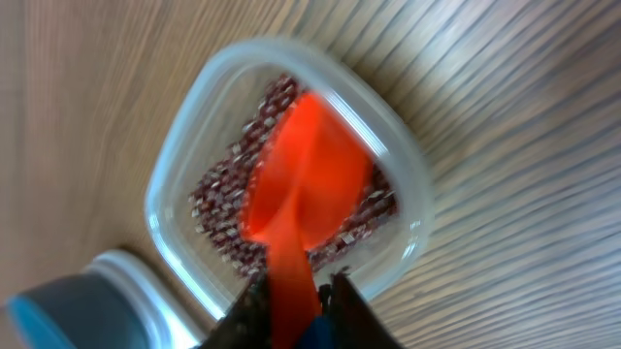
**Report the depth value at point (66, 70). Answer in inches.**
Depth: 12 in.

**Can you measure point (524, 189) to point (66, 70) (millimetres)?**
They're about 404 mm apart.

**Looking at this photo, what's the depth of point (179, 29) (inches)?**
It's about 9 in away.

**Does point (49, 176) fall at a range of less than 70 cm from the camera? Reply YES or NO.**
YES

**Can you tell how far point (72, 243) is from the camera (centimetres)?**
It's about 48 cm away.

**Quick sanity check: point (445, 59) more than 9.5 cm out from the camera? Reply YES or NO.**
YES

